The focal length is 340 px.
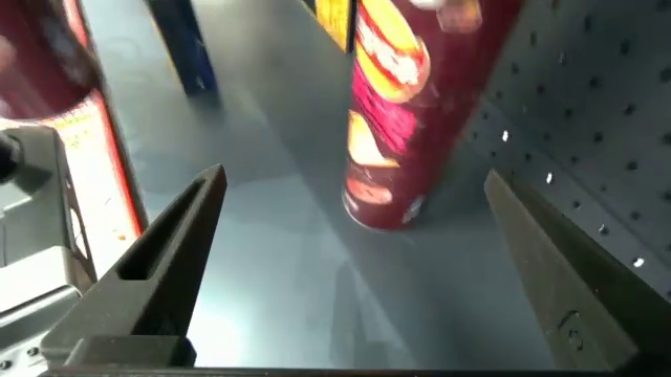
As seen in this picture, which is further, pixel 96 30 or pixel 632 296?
pixel 96 30

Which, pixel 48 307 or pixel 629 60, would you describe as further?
pixel 48 307

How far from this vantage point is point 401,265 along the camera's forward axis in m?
0.27

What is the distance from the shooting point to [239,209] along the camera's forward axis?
29.0 centimetres

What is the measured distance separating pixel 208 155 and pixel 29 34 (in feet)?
0.51

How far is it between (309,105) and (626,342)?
32.5 centimetres

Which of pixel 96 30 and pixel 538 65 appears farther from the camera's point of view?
pixel 96 30

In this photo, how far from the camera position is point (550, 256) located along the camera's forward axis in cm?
8.5

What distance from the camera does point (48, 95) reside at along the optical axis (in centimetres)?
19.3

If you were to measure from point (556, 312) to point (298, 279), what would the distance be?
0.656 feet

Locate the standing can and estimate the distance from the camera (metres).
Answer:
(393, 136), 0.181 metres

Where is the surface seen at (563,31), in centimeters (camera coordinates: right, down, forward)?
(14.1, -9.6, 20.7)

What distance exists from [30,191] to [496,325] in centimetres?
53.6

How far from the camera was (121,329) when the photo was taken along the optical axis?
6.4 cm

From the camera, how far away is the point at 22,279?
0.37m

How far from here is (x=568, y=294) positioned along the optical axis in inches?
3.10

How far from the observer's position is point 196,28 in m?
0.31

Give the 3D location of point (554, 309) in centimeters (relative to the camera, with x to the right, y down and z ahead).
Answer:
(5.5, 3.1, 8.4)
